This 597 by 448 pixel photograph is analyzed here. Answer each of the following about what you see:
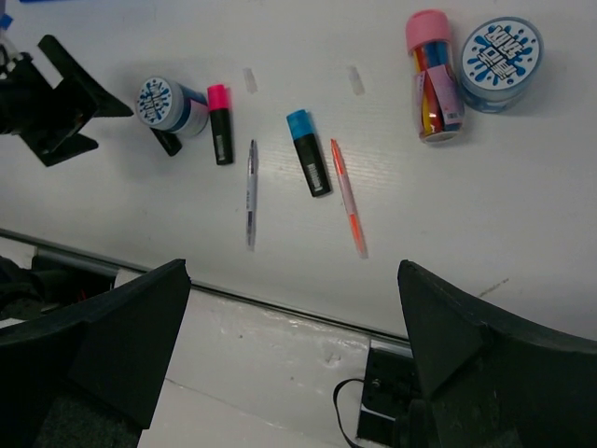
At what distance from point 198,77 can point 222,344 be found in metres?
0.372

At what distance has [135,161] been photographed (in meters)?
0.559

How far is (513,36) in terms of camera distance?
302mm

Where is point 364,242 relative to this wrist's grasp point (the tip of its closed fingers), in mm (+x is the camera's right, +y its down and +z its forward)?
(73, 5, 278)

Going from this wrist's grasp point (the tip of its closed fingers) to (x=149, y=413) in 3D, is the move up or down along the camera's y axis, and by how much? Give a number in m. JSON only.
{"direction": "down", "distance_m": 0.041}

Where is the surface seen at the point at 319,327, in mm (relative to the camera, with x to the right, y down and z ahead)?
(16, 129, 447)

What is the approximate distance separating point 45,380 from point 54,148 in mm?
457

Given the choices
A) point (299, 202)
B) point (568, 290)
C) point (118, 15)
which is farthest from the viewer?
point (118, 15)

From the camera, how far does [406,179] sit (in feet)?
1.334

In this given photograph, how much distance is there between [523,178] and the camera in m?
0.363

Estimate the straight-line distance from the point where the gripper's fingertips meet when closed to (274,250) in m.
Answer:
0.326

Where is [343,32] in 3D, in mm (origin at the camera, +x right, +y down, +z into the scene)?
(44, -222, 428)

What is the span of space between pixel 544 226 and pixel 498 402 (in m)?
0.349

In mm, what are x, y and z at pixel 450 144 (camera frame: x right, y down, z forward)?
(152, -82, 388)

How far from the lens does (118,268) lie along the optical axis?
0.576m

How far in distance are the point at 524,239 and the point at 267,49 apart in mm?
373

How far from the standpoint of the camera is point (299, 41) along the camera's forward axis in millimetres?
450

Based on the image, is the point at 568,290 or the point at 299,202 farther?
the point at 299,202

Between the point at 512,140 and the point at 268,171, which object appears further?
the point at 268,171

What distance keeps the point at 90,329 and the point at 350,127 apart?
1.262ft

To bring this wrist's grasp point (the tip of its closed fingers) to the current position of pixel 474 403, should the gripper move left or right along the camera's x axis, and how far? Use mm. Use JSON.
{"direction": "right", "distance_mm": 43}

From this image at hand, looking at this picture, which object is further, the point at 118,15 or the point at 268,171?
the point at 118,15

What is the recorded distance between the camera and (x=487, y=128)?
0.373 meters

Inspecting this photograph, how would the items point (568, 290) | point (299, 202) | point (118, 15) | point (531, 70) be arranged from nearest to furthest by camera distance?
point (531, 70)
point (568, 290)
point (299, 202)
point (118, 15)

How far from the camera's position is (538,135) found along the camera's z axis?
0.356 metres

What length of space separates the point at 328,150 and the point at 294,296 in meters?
0.186

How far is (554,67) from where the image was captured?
0.349 meters
